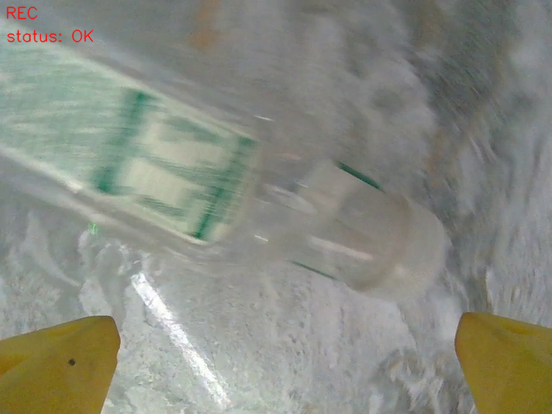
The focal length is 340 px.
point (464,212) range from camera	165 mm.
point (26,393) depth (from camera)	63 mm.
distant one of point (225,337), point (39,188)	Point (225,337).
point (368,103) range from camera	144 mm.
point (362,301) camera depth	172 mm.
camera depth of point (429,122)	150 mm.
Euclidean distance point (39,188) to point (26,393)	102 mm.
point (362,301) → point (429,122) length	92 mm.
